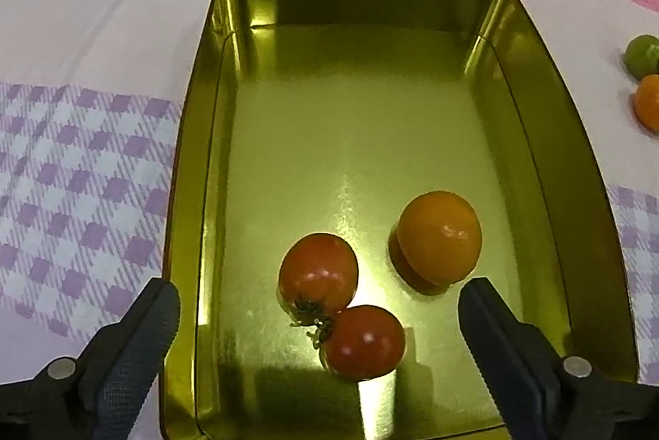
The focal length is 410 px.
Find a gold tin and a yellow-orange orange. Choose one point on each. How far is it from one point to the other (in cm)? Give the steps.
Gold tin: at (583, 146), depth ≈ 16.0 cm
Yellow-orange orange: at (439, 236), depth ≈ 15.7 cm
Offset in the image plane ≈ 8.2 cm
Depth offset = 16.0 − 15.7 = 0.3 cm
Straight-line distance = √(offset in the image plane² + depth offset²) = √(8.2² + 0.3²) = 8.2 cm
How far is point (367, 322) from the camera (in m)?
0.143
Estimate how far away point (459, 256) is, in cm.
15.5
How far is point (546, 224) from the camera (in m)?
0.191
